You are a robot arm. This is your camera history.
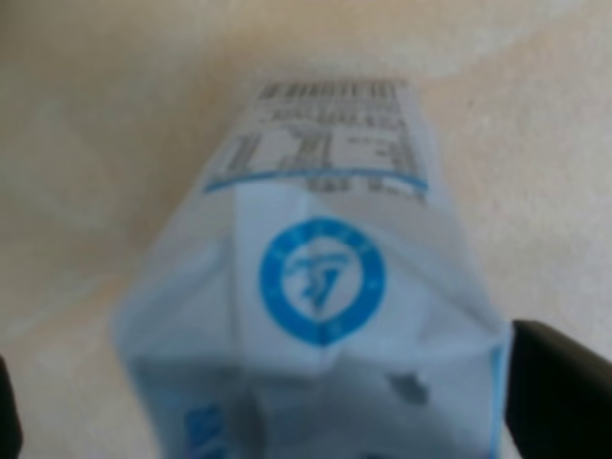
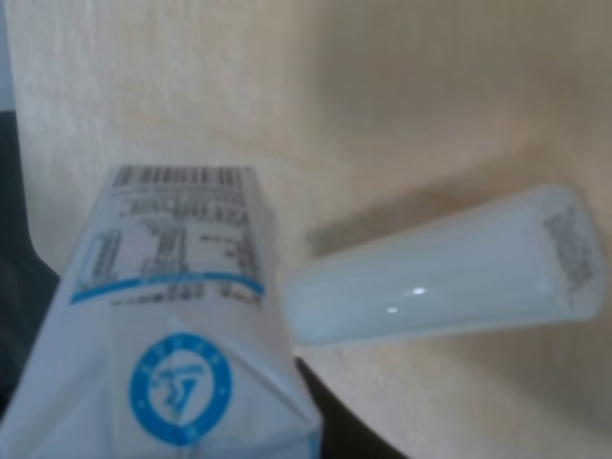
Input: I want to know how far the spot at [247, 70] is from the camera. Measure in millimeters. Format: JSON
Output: {"result_mm": 280}
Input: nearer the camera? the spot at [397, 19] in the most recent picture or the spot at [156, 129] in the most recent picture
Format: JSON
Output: {"result": "spot at [397, 19] in the most recent picture"}
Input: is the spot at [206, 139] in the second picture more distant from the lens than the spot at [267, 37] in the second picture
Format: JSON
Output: {"result": true}
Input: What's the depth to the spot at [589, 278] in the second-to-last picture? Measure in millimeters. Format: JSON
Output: {"result_mm": 163}
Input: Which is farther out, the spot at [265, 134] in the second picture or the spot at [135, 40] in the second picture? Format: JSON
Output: {"result": "spot at [135, 40] in the second picture"}
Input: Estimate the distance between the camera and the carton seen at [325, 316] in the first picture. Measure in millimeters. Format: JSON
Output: {"result_mm": 59}
